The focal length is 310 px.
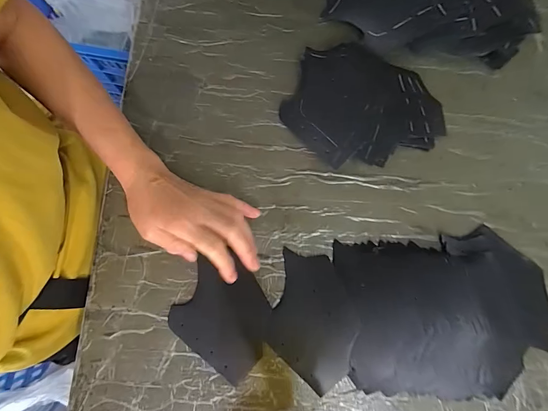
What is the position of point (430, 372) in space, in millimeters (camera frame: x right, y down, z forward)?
(155, 166, 332)

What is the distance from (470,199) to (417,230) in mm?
77

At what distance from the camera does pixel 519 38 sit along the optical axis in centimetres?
39.1

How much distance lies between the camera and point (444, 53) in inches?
15.42

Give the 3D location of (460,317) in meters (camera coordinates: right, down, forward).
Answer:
(0.191, 0.114, 0.340)

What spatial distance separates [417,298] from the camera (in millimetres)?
343

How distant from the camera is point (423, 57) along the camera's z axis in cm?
39.3

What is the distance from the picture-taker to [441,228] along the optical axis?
1.235ft

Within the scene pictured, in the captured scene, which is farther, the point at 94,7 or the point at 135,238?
the point at 94,7

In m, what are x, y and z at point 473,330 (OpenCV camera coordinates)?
(0.203, 0.127, 0.340)

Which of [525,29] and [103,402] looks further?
[525,29]

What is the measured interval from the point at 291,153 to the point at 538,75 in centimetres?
33.7

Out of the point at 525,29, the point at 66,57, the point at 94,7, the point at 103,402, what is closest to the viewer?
the point at 66,57

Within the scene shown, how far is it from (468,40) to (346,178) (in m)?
0.230

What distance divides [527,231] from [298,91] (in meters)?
0.315

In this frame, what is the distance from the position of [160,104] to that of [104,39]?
0.466 meters

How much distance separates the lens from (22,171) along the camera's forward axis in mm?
212

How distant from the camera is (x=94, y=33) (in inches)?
25.46

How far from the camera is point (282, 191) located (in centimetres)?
36.8

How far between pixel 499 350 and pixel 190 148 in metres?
0.402

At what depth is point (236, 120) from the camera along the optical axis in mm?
372

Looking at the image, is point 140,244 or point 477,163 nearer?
point 140,244

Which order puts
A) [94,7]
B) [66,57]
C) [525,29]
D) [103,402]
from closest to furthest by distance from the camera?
[66,57], [103,402], [525,29], [94,7]
